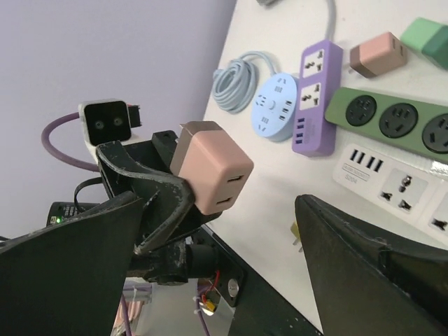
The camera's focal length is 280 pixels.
Would a rightward swipe starting at the white power strip seen at (411, 194), as seen by the camera, head toward the round blue socket hub seen at (274, 103)? Answer: No
With only the camera's flash lighting them and equally reflective surfaces, which should I tell someone will look brighter, the round blue socket hub seen at (274, 103) or the white power strip seen at (411, 194)? Answer: The white power strip
Should a hand pushing the green power strip seen at (409, 125) toward the gripper rest on its left side, camera's view? Answer: No
When pixel columns are numbered from the left, which object has the smaller column index, the white power strip seen at (411, 194) or the round blue socket hub seen at (274, 103)? Answer: The round blue socket hub
Someone who gets it wrong says the teal plug seen at (425, 36) is on which side of the gripper in the camera view, right or left? Answer: Left
